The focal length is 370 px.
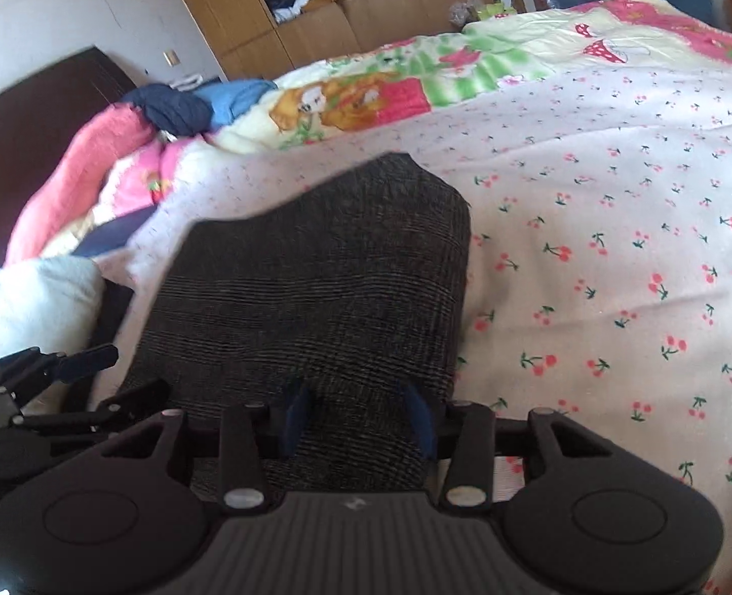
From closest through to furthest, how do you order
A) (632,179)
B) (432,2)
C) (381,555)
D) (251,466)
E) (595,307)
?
(381,555) < (251,466) < (595,307) < (632,179) < (432,2)

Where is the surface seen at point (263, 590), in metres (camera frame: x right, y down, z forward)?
(-0.013, 0.037, 0.036)

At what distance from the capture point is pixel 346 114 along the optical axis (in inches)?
21.08

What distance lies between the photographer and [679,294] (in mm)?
160

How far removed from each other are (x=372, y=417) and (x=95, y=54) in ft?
5.431

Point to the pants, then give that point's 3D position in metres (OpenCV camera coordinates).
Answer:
[319,282], at (-0.025, -0.008, 0.205)

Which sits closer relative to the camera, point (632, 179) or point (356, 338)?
point (356, 338)

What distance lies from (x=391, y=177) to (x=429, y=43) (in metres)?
0.794

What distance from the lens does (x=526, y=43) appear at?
0.493 metres

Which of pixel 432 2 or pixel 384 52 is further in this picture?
pixel 432 2

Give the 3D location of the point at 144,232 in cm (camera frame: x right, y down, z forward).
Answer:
(-34.1, -10.1, 50.6)

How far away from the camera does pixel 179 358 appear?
21.3 cm

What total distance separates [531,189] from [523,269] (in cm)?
7.7

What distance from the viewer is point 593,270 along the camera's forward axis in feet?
0.619

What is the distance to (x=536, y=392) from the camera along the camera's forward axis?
6.24 inches

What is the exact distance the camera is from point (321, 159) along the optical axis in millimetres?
427

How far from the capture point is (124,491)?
1.94 inches

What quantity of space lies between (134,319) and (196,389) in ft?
0.685
